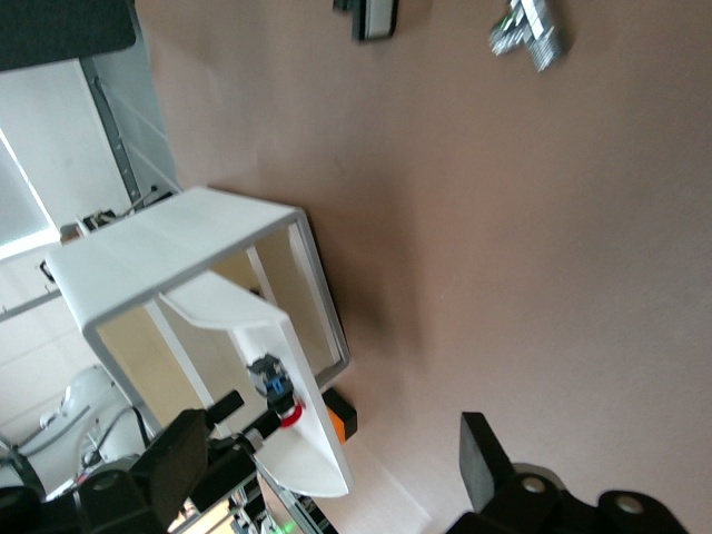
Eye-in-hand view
Input: how far the point at column 674, row 349 from the point at column 448, row 111
[metres] A rough figure will do. Digits only.
Output: 0.24
Input: how far the point at column 522, row 286 from the point at column 101, row 328
[metres] A rough figure will do. Digits only.
Output: 0.44
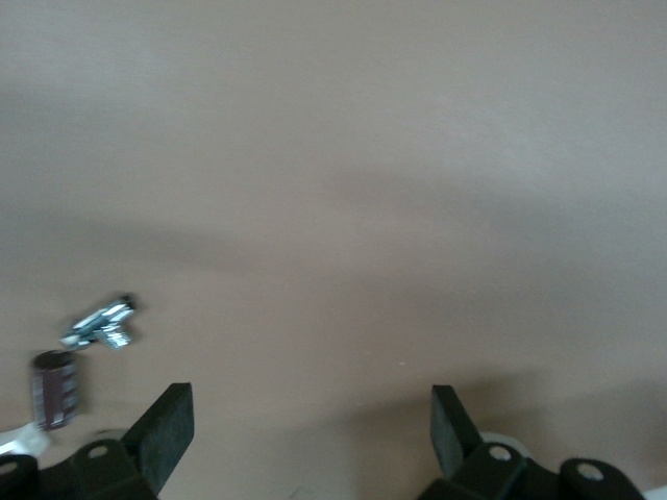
Input: how far the point at column 418, row 265 from the point at column 329, row 186
[metres] A rough figure will do. Digits only.
Output: 0.11
Input: how far the point at column 57, row 351 from the point at column 235, row 326
[metres] A rough figure will do. Digits only.
Output: 0.15
